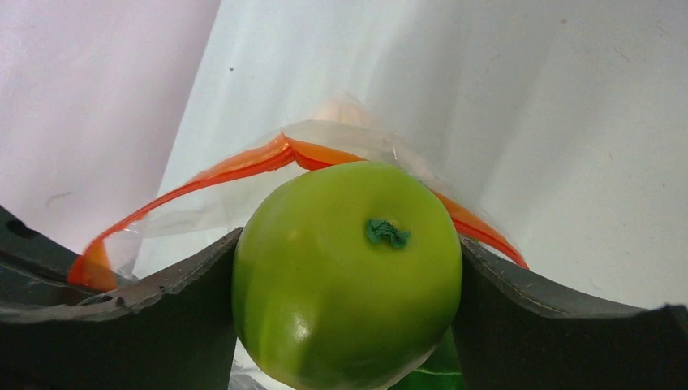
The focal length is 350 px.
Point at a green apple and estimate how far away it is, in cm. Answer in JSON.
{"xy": [345, 276], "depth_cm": 8.8}
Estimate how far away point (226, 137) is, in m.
0.519
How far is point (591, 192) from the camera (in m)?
0.271
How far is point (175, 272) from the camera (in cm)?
9.5
